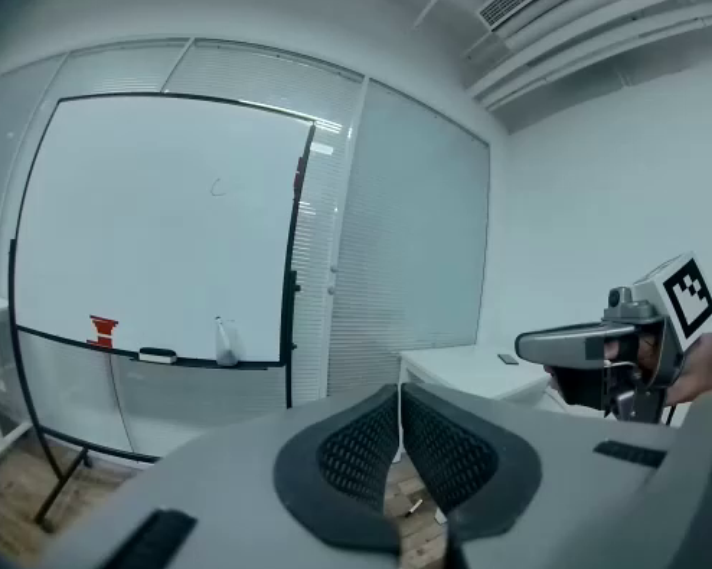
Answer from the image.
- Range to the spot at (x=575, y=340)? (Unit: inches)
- 4.7 inches
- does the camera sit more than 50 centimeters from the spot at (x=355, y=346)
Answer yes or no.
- yes
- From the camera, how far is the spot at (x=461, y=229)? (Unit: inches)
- 53.4 inches
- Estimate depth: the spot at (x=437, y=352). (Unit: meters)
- 1.228 meters
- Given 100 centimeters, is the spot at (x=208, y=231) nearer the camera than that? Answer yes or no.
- yes
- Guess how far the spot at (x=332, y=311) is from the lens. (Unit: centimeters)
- 108.8 centimeters
